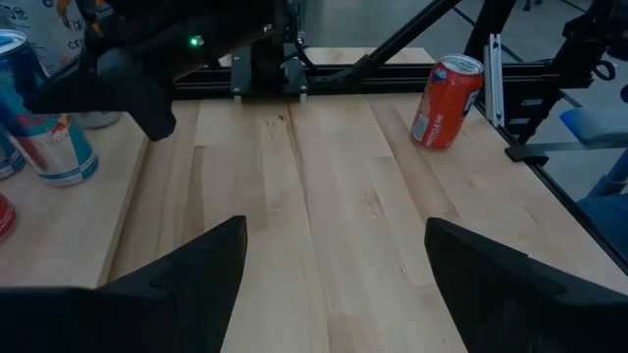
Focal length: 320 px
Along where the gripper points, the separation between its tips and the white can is 237 millimeters.
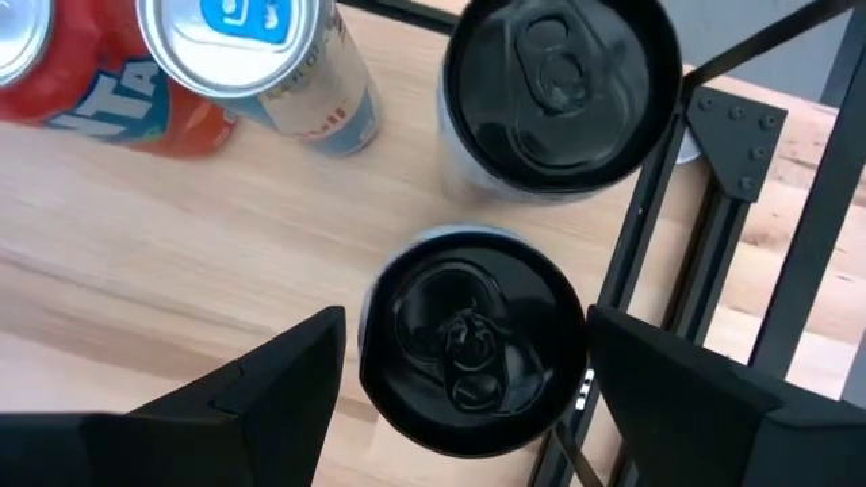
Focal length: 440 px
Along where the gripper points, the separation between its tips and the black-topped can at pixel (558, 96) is 12 millimeters.
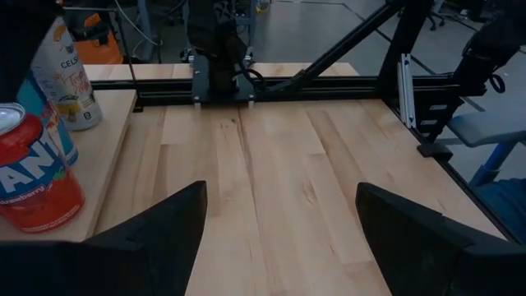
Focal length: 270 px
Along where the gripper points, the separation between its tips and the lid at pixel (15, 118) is 112 millimeters.
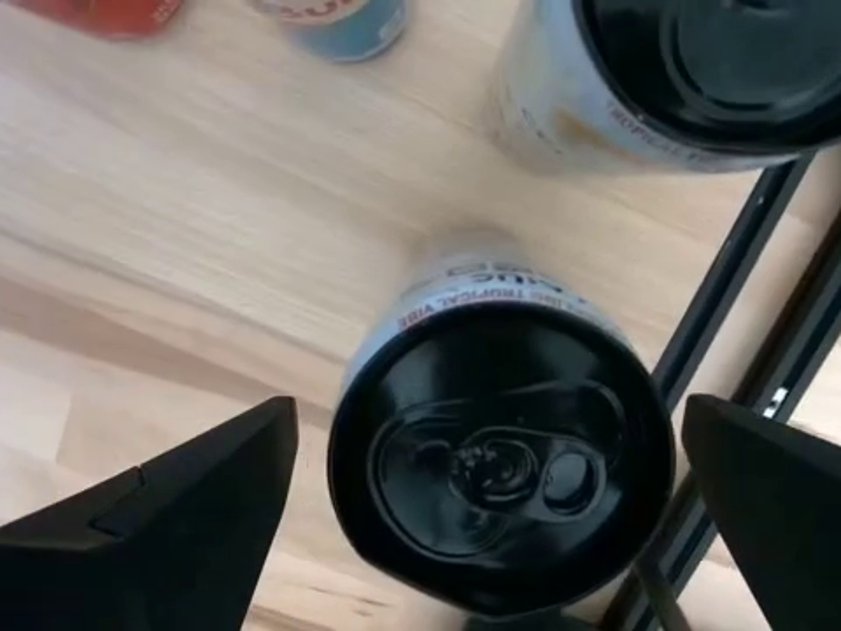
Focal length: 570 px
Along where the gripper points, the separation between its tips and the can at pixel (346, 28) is 94 millimeters.
